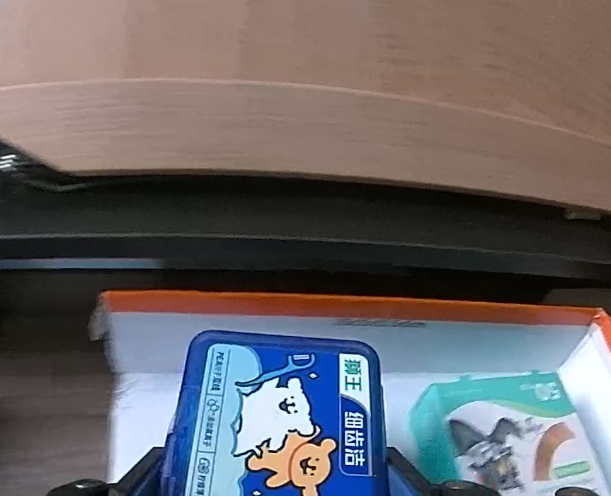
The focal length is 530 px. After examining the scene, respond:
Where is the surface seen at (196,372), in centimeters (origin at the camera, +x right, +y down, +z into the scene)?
(-3.0, 3.4, 14.1)

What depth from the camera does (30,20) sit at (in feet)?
0.59

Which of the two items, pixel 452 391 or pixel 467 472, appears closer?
pixel 467 472

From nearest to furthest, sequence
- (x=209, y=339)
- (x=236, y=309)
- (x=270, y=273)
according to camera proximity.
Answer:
1. (x=209, y=339)
2. (x=236, y=309)
3. (x=270, y=273)

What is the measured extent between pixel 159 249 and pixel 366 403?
0.290 feet

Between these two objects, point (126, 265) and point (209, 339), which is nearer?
point (209, 339)

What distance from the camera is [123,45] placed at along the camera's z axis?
188 millimetres

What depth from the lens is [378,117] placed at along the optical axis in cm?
19.8

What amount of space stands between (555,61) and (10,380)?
293mm

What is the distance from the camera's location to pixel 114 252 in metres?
0.18

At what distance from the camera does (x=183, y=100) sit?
0.597ft

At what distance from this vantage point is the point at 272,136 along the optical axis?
0.19 m

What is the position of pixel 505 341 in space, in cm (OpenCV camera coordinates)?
(9.1, 4.0, 22.5)

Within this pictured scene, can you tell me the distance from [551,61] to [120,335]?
23.1 centimetres

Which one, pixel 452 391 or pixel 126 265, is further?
pixel 126 265

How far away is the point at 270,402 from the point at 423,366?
4.25 inches

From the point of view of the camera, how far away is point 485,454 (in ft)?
0.58

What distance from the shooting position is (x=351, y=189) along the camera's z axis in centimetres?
21.0

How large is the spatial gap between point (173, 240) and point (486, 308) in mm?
131

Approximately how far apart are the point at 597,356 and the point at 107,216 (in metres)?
0.23

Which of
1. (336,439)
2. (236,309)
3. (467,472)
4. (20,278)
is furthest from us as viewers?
(20,278)

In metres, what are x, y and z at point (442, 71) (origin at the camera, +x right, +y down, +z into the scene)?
(0.059, -0.078, 0.216)

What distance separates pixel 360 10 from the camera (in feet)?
0.67
